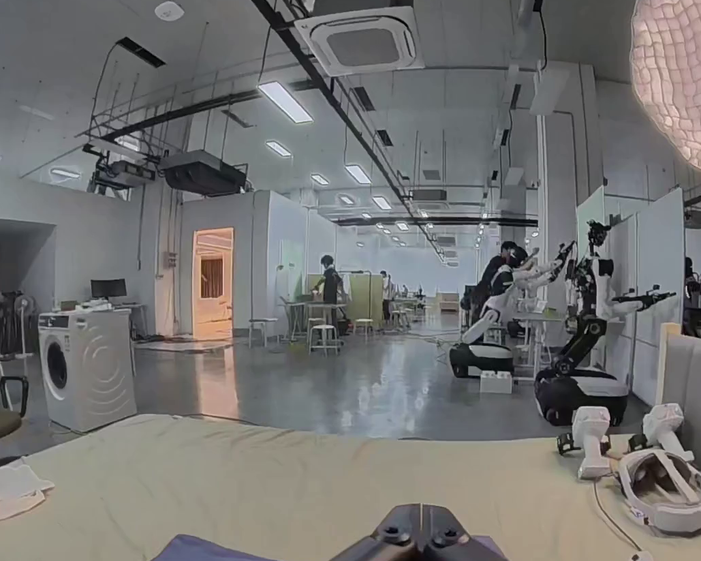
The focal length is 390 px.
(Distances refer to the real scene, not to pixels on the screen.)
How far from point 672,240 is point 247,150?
26.591ft

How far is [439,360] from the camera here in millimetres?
5177

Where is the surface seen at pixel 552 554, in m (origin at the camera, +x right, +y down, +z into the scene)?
(0.337, 0.474, 0.489)

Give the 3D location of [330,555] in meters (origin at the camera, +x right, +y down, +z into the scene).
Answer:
(-0.056, 0.472, 0.561)

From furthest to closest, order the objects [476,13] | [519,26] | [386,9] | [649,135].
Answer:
1. [649,135]
2. [476,13]
3. [519,26]
4. [386,9]

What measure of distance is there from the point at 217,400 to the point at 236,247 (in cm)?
483.7

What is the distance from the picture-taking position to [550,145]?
5.640 metres

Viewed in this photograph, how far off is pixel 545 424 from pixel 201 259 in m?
7.522

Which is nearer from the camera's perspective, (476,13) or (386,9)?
(386,9)

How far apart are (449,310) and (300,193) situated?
13.522ft

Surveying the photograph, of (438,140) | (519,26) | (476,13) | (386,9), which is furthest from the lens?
(438,140)

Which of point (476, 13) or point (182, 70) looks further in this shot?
point (182, 70)

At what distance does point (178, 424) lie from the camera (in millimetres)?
1298

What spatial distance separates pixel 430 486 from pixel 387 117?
8.235m

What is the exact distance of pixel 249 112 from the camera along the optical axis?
775.3 centimetres

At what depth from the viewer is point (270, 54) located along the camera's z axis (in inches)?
234.77

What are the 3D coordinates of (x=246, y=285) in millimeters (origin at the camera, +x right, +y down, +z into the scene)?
(-2078, 71, 7659)

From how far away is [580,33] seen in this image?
4.588 m

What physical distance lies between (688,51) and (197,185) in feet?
25.799

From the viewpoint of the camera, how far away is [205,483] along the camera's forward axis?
32.76 inches

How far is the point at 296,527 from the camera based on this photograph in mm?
656

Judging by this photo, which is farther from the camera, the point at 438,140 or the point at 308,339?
the point at 438,140

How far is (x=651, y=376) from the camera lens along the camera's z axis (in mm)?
2395
